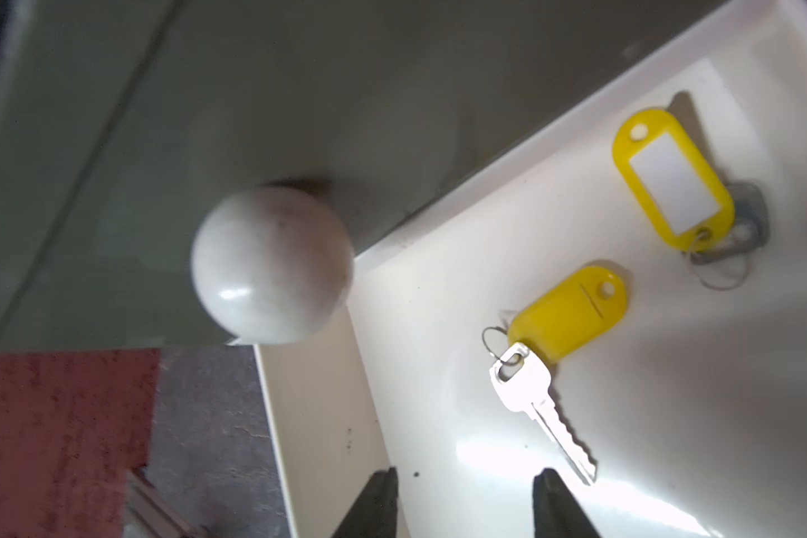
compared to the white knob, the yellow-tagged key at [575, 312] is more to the right in this shot.
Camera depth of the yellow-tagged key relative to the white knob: farther.
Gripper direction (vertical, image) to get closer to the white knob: up.
